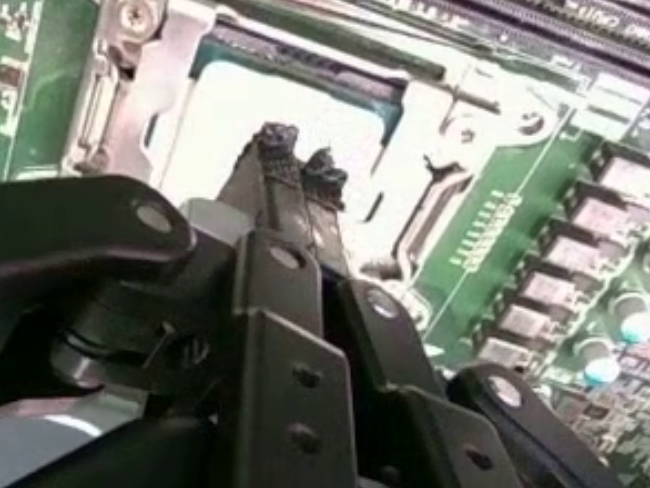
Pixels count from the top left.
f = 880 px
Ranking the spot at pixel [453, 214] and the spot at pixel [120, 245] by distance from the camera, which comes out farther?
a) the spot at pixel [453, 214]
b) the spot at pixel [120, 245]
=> a) the spot at pixel [453, 214]
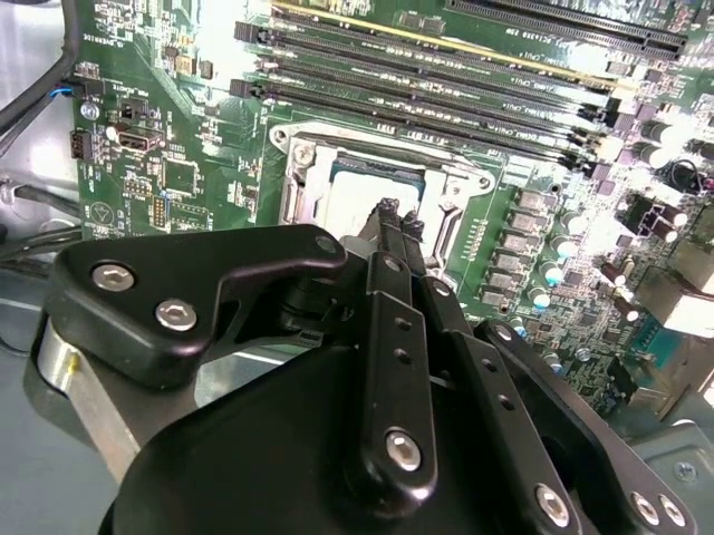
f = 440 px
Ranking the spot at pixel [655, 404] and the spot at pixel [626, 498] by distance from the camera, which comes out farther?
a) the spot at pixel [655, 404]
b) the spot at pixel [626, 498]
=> a) the spot at pixel [655, 404]
